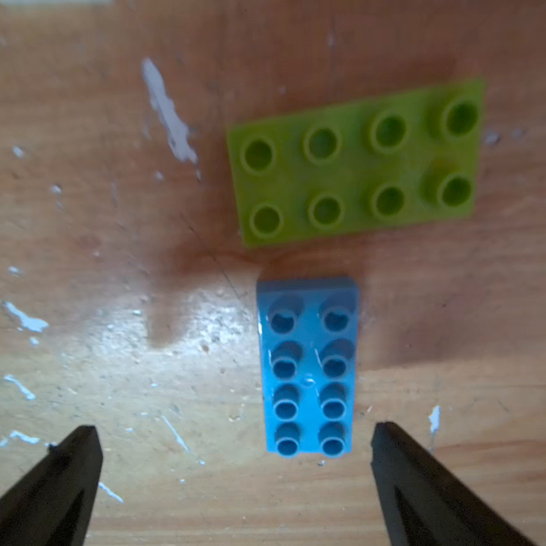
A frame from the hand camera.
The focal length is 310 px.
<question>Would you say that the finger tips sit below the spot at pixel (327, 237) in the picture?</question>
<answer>Yes.</answer>
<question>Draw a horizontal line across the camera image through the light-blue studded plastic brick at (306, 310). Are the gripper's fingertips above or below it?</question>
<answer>In the camera image, the gripper's fingertips are below the light-blue studded plastic brick at (306, 310).</answer>
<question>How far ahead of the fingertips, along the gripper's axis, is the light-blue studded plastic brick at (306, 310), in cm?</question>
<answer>Approx. 1.8cm.</answer>
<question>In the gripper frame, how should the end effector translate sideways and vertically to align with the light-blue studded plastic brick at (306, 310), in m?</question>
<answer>The gripper should go 0.022m right and 0.033m up.</answer>
